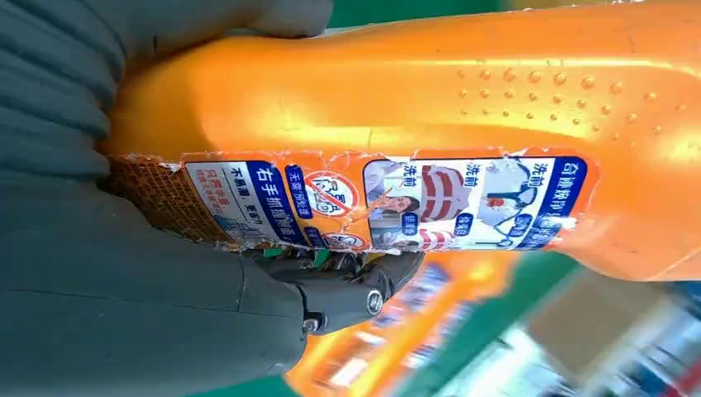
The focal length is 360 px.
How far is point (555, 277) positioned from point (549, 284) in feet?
0.05

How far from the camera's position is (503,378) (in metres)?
0.69

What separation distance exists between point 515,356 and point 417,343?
0.41 meters

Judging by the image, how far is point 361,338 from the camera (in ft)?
1.07

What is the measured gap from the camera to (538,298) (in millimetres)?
629

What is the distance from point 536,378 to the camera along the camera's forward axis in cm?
86.5

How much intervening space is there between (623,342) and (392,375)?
461mm

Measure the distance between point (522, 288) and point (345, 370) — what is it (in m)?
0.38

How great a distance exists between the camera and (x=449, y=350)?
22.99 inches

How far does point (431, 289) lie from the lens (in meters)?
0.34

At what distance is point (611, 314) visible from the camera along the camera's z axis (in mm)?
605

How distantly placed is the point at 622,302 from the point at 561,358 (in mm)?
140

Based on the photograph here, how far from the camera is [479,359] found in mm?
649

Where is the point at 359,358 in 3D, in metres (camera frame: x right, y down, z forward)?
(0.008, 0.147, 0.334)

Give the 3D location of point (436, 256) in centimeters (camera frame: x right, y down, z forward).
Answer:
(7.7, 5.0, 32.3)

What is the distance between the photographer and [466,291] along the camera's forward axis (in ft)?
1.24

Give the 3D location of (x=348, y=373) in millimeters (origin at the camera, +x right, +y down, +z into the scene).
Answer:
(-2, 163, 338)

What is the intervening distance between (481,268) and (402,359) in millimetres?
125
